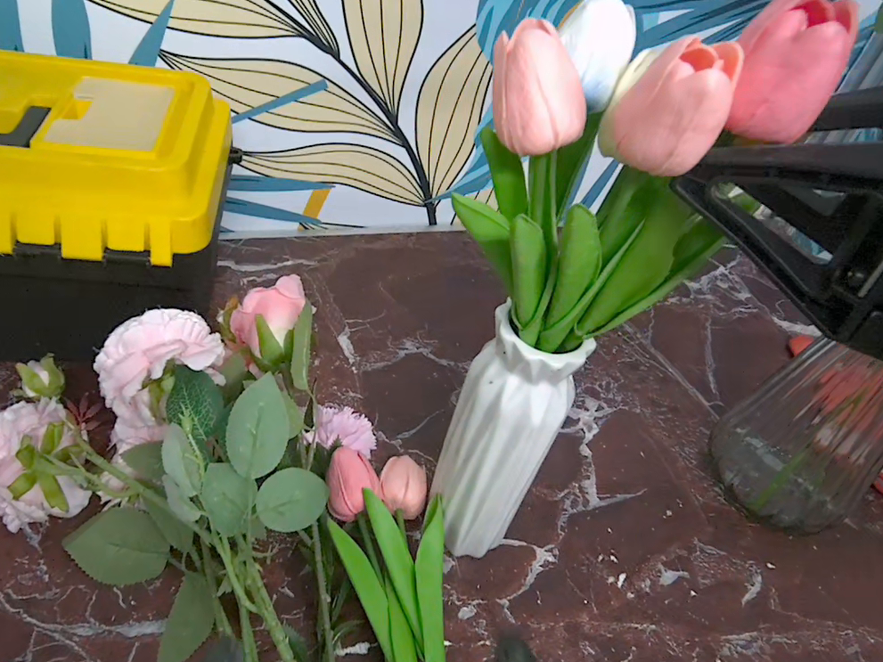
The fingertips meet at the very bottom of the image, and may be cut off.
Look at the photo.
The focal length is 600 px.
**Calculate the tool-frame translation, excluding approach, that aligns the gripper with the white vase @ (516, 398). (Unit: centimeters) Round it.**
8 cm right, 9 cm down.

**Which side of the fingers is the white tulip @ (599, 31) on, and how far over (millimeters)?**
90 mm right.

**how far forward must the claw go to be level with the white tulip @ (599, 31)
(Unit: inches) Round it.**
Approx. 7 in.

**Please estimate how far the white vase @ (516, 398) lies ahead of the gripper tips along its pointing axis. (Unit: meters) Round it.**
Approx. 0.21 m.

